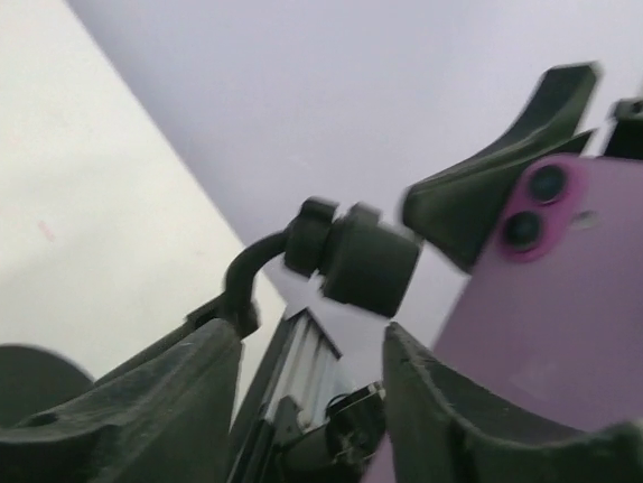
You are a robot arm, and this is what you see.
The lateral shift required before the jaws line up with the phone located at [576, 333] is 7.8 cm to the right.
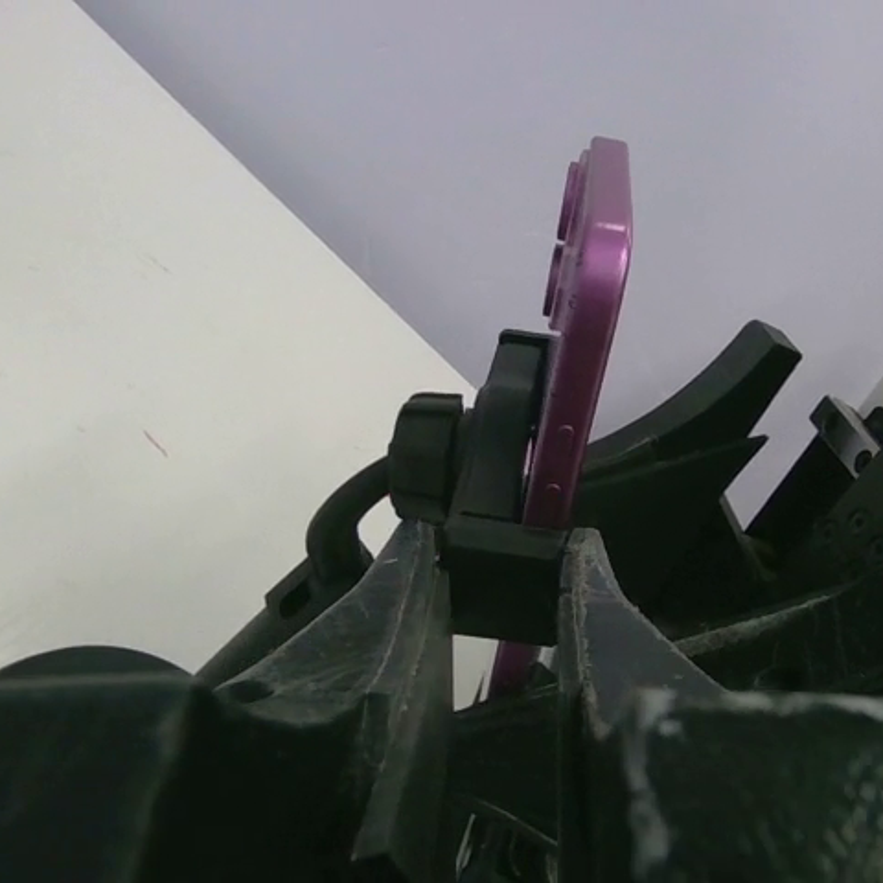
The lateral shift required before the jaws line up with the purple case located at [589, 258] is 1.2 cm to the right.
